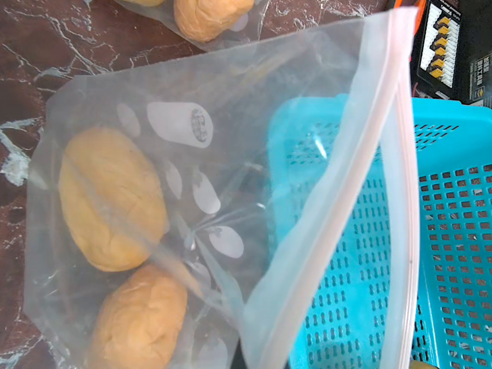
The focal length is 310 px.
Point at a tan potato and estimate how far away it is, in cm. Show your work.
Pixel: (139, 322)
Edge pixels: (97, 320), (175, 346)
Span in the image = sqrt((175 - 97)**2 + (346 - 320)**2) = 82 px
Physical span ~ 5.3 cm
Distance = focal length * physical span / span in the image = 310 * 5.3 / 82 = 20.0 cm
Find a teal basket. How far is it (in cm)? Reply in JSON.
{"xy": [483, 326], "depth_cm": 31.7}
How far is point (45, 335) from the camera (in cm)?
23.4
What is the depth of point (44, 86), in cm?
26.5
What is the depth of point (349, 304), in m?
0.33
